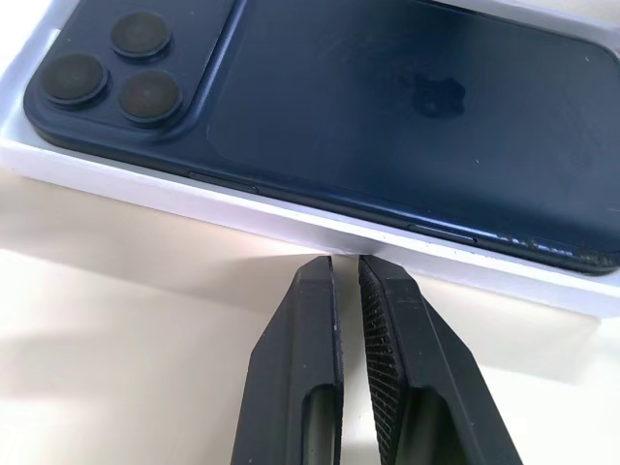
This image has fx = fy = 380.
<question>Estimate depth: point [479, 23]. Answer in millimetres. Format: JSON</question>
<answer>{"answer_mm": 116}</answer>
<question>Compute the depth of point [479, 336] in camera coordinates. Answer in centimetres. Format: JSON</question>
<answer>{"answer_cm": 10.1}</answer>
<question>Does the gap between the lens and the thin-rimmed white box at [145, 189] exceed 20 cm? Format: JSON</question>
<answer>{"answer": false}</answer>
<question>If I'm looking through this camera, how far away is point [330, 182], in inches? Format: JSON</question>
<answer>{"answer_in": 3.5}</answer>
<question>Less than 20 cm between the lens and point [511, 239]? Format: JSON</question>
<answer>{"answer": true}</answer>
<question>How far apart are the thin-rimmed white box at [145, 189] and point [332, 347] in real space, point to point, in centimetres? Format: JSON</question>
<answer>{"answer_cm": 6.0}</answer>
